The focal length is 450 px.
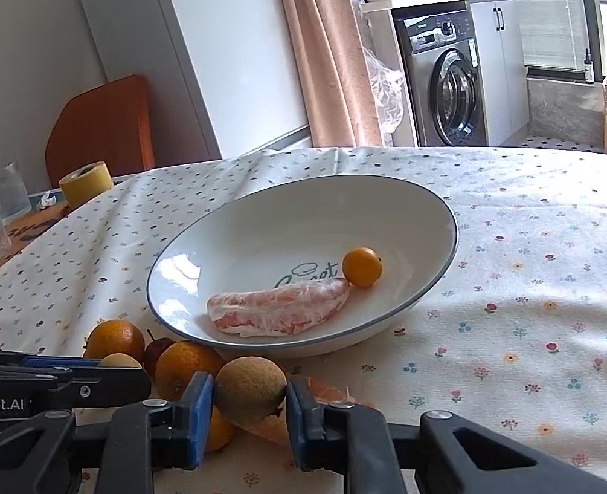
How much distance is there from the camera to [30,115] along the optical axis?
1218 mm

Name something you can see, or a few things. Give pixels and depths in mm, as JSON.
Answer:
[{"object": "yellow tape roll", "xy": [83, 183], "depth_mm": 607}]

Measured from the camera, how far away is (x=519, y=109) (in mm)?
2333

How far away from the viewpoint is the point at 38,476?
5.6 cm

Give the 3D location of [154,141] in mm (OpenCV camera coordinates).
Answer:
(-442, -324, 1289)

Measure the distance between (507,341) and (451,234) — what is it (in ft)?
0.23

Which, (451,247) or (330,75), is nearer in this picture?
(451,247)

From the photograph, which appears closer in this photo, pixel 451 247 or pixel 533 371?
pixel 533 371

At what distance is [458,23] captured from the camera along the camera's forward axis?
1.75m

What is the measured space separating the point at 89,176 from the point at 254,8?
0.76 m

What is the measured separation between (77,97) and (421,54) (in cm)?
126.3

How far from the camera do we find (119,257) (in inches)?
16.15

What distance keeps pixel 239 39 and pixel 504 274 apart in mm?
1037

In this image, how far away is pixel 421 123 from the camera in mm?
1678

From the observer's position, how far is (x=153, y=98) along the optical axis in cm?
119.7

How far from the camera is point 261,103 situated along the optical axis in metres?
1.19

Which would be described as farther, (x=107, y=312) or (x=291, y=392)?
(x=107, y=312)

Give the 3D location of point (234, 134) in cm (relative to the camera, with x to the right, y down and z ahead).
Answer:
(-17.6, -29.6, 114.9)
